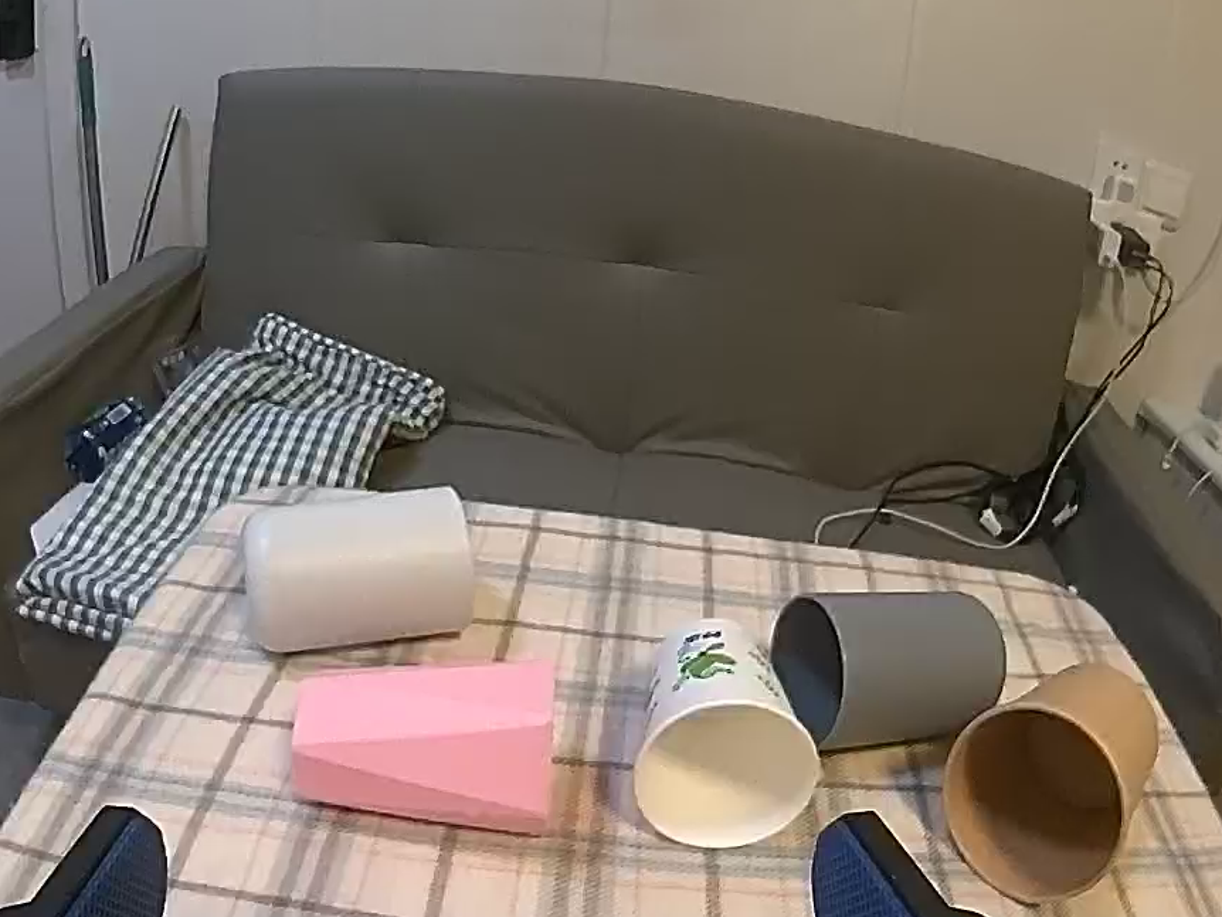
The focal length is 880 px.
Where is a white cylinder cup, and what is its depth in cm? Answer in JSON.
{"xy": [362, 567], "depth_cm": 39.0}
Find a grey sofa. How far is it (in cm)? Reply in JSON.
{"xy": [634, 291], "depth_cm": 101.2}
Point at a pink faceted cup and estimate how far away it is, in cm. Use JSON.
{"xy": [425, 747], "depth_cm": 30.9}
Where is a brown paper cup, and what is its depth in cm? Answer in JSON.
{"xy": [1055, 783], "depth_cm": 35.5}
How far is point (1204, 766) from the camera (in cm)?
61.3
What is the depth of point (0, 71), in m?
1.097
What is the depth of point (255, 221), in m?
1.062
